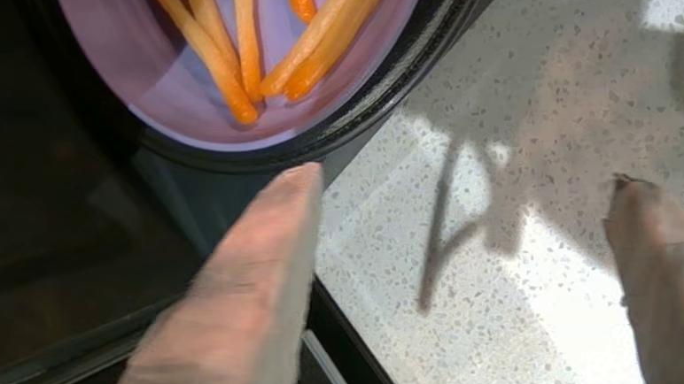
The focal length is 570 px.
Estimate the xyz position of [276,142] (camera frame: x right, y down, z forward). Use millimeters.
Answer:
(-24, -19, 222)

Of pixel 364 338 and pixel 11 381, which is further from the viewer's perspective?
pixel 364 338

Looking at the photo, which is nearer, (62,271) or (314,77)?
(314,77)

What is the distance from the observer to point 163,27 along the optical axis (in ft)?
0.91

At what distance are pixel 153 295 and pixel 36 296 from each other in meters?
0.05

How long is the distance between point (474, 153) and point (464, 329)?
9.3 centimetres

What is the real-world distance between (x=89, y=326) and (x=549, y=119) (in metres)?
0.23

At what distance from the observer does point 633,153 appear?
0.762 ft

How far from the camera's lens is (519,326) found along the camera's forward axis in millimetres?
275

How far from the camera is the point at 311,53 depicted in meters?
0.22

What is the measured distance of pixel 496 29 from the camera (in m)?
0.26

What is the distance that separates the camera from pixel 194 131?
0.25 m

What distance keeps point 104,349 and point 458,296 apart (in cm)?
17.2

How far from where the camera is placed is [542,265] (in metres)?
0.26

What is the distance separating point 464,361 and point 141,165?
0.20m

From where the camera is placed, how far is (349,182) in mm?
321

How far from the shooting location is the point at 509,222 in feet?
0.88

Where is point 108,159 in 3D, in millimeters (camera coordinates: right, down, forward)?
(-123, -17, 323)

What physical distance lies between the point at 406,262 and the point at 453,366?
0.06 meters

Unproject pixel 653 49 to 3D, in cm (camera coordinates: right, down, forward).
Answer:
(12.8, -5.9, 22.2)
